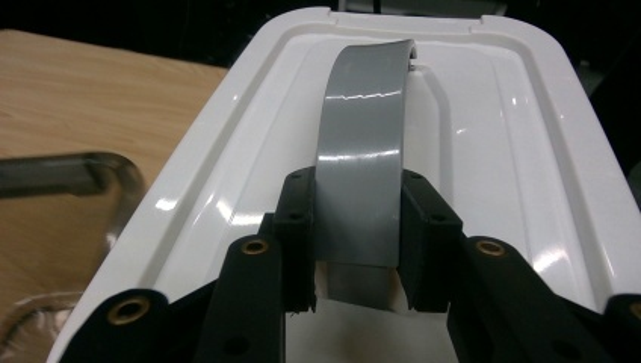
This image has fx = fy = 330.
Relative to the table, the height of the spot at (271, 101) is 16cm.
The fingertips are 18cm off the table.
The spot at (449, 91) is 17cm above the table.
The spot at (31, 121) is 0cm above the table.
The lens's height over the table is 26cm.
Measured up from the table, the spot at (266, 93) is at 16cm.
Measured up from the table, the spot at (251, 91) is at 17cm.
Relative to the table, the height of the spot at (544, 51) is 19cm.
